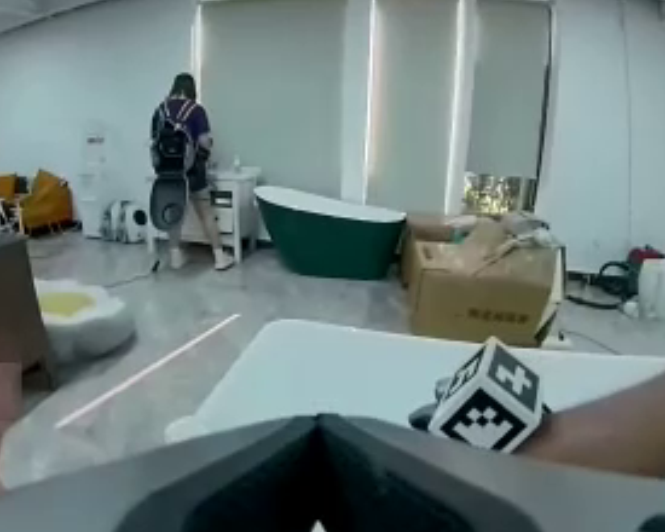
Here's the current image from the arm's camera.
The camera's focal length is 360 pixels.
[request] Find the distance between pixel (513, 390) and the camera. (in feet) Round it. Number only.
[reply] 1
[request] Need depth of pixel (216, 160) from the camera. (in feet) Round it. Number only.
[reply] 10
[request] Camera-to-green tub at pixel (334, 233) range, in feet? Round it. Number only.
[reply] 9
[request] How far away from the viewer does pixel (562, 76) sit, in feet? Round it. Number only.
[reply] 8
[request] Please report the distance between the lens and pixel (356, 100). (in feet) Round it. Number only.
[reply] 9
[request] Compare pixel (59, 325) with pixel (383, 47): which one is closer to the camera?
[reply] pixel (59, 325)
